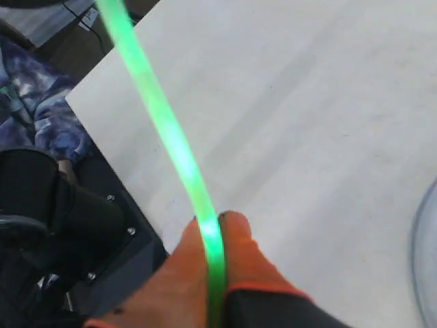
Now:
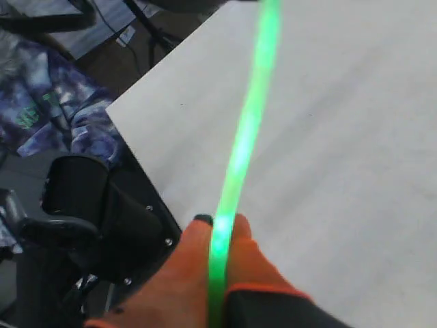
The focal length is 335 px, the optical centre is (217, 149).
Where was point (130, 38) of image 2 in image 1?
[93, 21]
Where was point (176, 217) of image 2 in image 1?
[140, 205]
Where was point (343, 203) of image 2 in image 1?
[303, 176]
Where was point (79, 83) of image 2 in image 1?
[38, 73]
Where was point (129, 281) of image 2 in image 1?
[93, 276]
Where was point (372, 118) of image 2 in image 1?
[330, 87]
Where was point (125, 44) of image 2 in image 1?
[89, 27]
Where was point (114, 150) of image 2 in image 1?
[80, 141]
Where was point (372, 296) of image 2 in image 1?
[333, 268]
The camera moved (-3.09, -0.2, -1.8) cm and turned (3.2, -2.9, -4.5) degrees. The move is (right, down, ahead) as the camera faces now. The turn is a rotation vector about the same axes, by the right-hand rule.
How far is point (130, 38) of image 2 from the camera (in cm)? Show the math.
Match in image 1: (93, 21)
Lens distortion: small
Without the rotation = (93, 21) rotated by (-3.2, 2.9, 4.5) degrees = (123, 36)
Shift in x = 123 − 130 = -7 px, too small to triangulate
Depth by eye ≈ 221.9 cm
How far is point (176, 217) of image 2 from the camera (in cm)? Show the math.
Match in image 1: (140, 205)
Lens distortion: small
Without the rotation = (140, 205) rotated by (-3.2, 2.9, 4.5) degrees = (152, 218)
Shift in x = 152 − 176 = -24 px
Pixels from centre = 152 − 217 = -65 px
Depth = (focal length × move right − pixels from centre × move ahead) / shift = (335 × (-3.09) − (-65) × (-1.8)) / (-24) = (-1035.15 − 117) / (-24) = -1152.15 / (-24) = 48.0 cm
